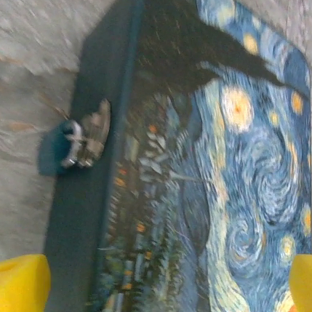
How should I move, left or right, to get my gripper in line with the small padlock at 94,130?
Left.
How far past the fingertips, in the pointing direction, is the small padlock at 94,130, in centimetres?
3.4 centimetres.
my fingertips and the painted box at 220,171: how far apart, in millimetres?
49 millimetres.
